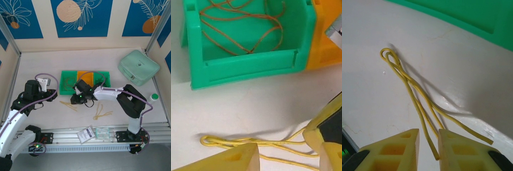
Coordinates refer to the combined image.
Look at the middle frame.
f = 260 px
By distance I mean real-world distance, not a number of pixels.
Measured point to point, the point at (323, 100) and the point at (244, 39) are 121 mm apart.
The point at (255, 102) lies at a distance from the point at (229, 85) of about 34 mm.
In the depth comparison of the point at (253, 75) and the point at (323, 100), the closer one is the point at (253, 75).
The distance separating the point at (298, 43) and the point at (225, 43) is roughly 81 mm.
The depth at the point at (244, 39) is 300 mm.
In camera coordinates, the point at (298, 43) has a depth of 265 mm.
